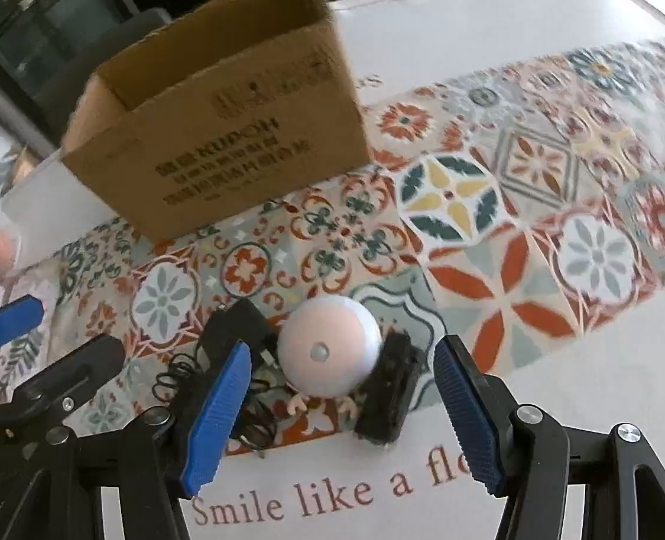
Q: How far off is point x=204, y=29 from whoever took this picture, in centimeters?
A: approximately 28.0 cm
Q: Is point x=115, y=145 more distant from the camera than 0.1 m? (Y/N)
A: Y
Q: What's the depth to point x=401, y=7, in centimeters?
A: approximately 43.3 cm
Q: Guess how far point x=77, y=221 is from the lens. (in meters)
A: approximately 0.418 m
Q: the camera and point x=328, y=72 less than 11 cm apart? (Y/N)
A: N
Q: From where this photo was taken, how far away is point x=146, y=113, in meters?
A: approximately 0.207 m
